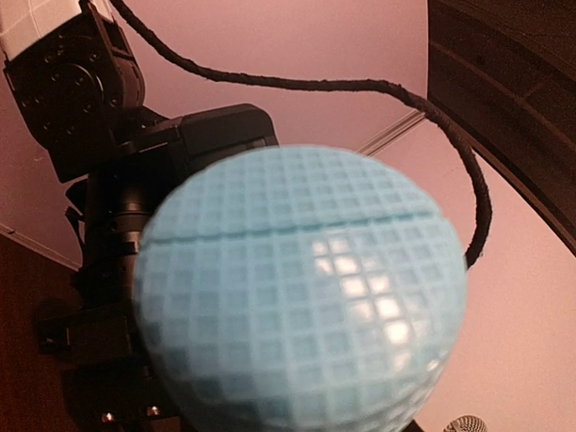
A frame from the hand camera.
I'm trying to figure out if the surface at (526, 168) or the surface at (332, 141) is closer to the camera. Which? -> the surface at (332, 141)
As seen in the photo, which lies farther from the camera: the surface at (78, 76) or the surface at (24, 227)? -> the surface at (24, 227)
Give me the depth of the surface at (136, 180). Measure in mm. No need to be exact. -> roughly 151 millimetres
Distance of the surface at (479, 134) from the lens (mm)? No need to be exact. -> roughly 2124 millimetres
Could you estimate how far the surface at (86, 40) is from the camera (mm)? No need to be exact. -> roughly 104 millimetres
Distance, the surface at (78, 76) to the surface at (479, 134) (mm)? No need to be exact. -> roughly 2625 millimetres
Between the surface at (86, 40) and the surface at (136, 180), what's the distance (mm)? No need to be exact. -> roughly 74 millimetres
